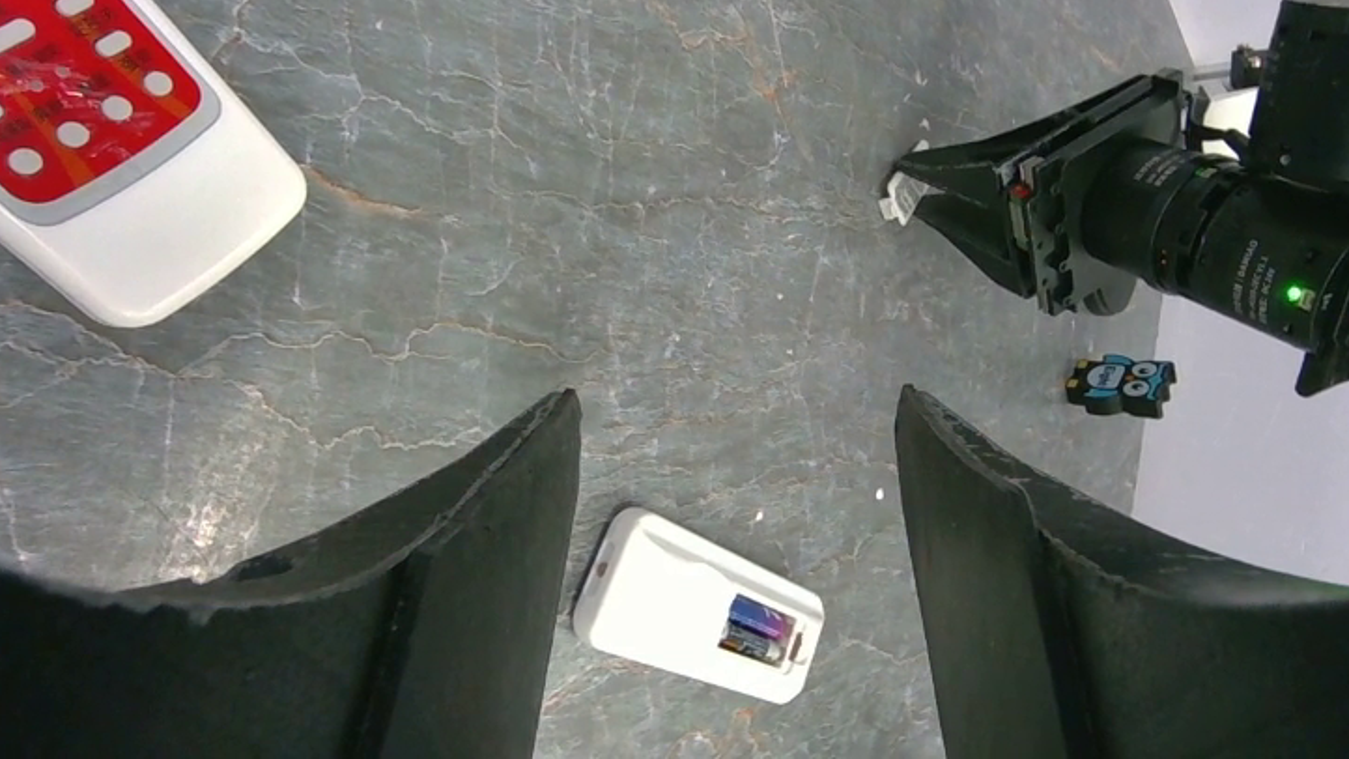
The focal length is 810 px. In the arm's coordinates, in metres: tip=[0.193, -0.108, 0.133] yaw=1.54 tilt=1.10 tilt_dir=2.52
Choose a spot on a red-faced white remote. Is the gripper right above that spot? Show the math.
Red-faced white remote: pixel (118, 171)
Spot straight below the gripper: (416, 367)
Offset right in the image ≈ -0.073 m
Offset up in the image ≈ 0.048 m
Image right, in the arm's axes = (cos(yaw), sin(yaw)) = (cos(1.54), sin(1.54)) = (0.031, 1.000)
Image up, in the arm's axes = (-sin(yaw), cos(yaw)) = (-1.000, 0.031)
Move = offset right × image right + offset up × image up = -0.073 × (0.031, 1.000) + 0.048 × (-1.000, 0.031) = (-0.050, -0.072) m
Target = tip + move = (0.193, -0.108) + (-0.050, -0.072) = (0.143, -0.180) m
Length of the move = √((-0.050)² + (-0.072)²) = 0.088 m
Lined up (within 0.02 m)? 0.088 ≥ 0.02, so no
